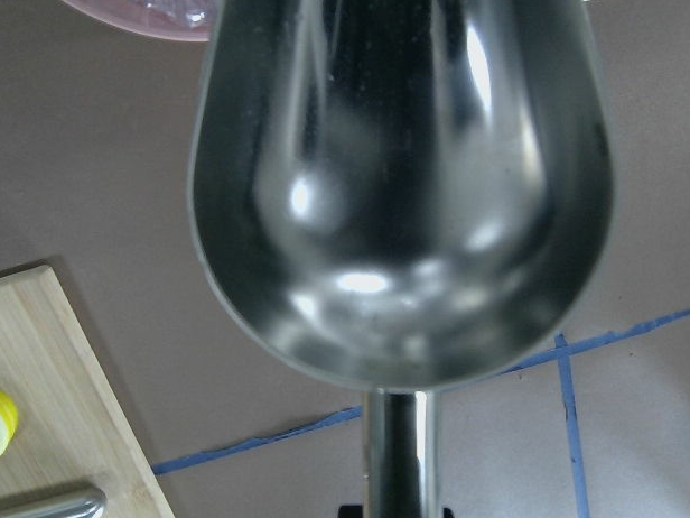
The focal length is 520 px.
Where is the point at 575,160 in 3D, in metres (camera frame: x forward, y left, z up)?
(0.123, -0.055, 0.023)

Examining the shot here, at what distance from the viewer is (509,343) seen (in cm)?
11.5

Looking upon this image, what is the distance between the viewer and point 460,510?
0.456 m

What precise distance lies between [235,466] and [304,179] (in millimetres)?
348

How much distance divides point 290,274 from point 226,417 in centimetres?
30.7

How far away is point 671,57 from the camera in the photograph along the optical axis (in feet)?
1.152

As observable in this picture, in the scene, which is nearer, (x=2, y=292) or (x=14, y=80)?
(x=14, y=80)

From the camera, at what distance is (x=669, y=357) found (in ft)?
1.409

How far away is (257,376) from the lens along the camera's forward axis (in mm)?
391

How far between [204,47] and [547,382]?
1.175ft

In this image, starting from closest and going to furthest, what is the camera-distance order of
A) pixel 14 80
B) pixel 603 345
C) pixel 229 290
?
1. pixel 229 290
2. pixel 14 80
3. pixel 603 345

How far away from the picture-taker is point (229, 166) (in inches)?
5.16

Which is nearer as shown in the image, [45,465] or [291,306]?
[291,306]

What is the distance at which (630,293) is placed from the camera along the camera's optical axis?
0.406m

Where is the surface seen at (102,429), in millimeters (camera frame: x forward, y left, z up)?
(372, 173, -122)

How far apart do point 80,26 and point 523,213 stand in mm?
297

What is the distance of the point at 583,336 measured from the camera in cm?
41.4

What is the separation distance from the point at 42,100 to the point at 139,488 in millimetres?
280

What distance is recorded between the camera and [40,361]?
35.1 cm

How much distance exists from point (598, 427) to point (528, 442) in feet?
0.209

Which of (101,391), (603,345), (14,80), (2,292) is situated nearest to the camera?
(14,80)

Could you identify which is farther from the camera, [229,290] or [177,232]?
[177,232]

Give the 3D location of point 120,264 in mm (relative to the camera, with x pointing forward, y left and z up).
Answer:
(353, 152, -3)
